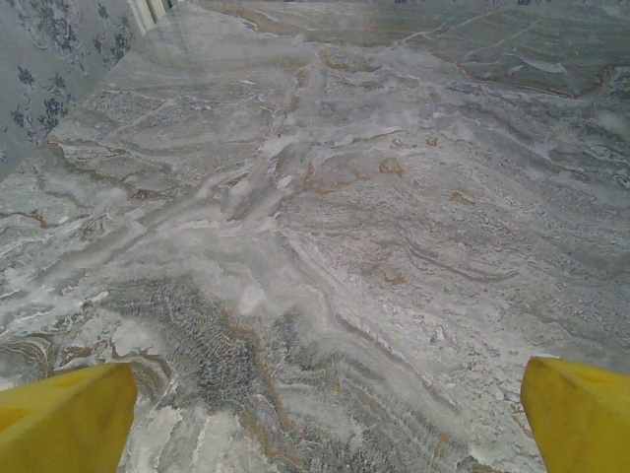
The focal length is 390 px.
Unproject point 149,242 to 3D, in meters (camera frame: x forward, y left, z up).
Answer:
(0.200, 0.089, -0.003)

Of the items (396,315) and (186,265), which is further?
(186,265)

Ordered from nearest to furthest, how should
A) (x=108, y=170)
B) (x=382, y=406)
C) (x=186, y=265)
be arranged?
1. (x=382, y=406)
2. (x=186, y=265)
3. (x=108, y=170)

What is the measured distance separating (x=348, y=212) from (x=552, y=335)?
0.107 m

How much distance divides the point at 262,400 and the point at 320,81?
8.82 inches

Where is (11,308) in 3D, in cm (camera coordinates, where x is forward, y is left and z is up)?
(18.1, 14.7, -3.4)

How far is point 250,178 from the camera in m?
0.225

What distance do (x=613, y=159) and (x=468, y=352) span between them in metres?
0.151

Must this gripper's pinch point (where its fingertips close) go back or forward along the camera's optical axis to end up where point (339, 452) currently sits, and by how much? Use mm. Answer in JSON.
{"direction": "forward", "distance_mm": 43}

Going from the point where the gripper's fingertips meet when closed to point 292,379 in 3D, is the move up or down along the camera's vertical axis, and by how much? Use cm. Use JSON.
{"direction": "down", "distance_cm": 2.1}

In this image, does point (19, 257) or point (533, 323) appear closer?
point (533, 323)

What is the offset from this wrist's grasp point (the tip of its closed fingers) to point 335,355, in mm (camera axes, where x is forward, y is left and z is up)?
(64, -5, -13)

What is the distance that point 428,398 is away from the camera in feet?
0.474

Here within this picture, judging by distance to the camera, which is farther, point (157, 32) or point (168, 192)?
point (157, 32)

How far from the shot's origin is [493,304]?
6.53 inches

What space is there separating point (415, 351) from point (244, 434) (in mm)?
73

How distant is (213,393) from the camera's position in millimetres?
151

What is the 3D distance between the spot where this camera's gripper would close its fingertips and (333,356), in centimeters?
6.6

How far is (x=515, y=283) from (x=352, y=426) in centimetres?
9.4

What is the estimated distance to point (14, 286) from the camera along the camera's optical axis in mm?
189

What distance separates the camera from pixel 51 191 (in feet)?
0.754

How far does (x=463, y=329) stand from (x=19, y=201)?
0.254 meters

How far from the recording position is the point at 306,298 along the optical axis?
0.572 feet

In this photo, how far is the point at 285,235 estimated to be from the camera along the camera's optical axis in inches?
7.76

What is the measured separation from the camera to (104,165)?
0.241 meters

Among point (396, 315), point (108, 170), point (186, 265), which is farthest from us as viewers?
point (108, 170)

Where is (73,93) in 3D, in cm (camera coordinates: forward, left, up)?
(34.4, 22.2, 12.9)
